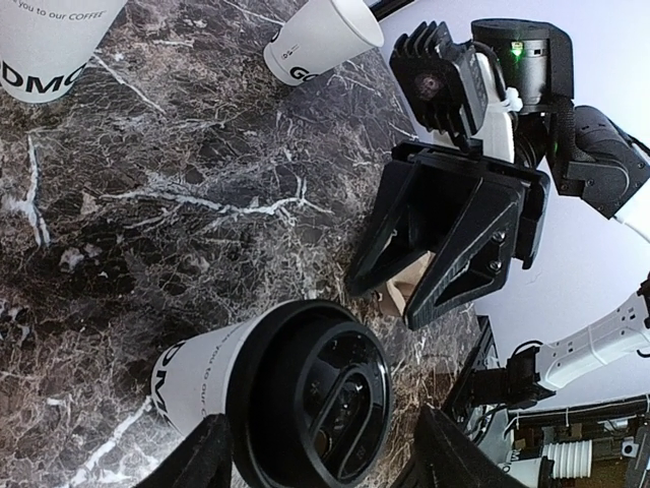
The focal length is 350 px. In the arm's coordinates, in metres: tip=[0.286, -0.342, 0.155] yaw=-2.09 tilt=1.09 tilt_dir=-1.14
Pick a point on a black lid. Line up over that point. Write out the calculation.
Black lid: pixel (317, 407)
Where the gripper would land: (299, 427)
Gap right in the image ≈ 0.012 m
Gap up in the image ≈ 0.006 m
Image right, in the arm's axes = (cos(yaw), sin(yaw)) = (cos(-2.09), sin(-2.09)) = (-0.496, -0.868)
Image up, in the arm's axes = (-sin(yaw), cos(yaw)) = (0.868, -0.496)
Move = gap right × image right + gap up × image up = 0.012 × (-0.496, -0.868) + 0.006 × (0.868, -0.496) = (-0.001, -0.013) m
New position = tip + move = (0.286, -0.342) + (-0.001, -0.013) = (0.285, -0.355) m
Distance to move = √((-0.001)² + (-0.013)²) = 0.013 m
Lined up before moving (within 0.02 m)? 0.013 < 0.02, so yes
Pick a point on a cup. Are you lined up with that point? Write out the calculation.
Cup: pixel (51, 38)
Where the gripper would land: (299, 427)
Gap right in the image ≈ -0.118 m
Gap up in the image ≈ 0.154 m
Image right, in the arm's axes = (cos(yaw), sin(yaw)) = (cos(-2.09), sin(-2.09)) = (-0.496, -0.868)
Image up, in the arm's axes = (-sin(yaw), cos(yaw)) = (0.868, -0.496)
Move = gap right × image right + gap up × image up = -0.118 × (-0.496, -0.868) + 0.154 × (0.868, -0.496) = (0.192, 0.026) m
New position = tip + move = (0.286, -0.342) + (0.192, 0.026) = (0.478, -0.316) m
Distance to move = √(0.192² + 0.026²) = 0.194 m
Lined up (within 0.02 m)? 0.194 ≥ 0.02, so no
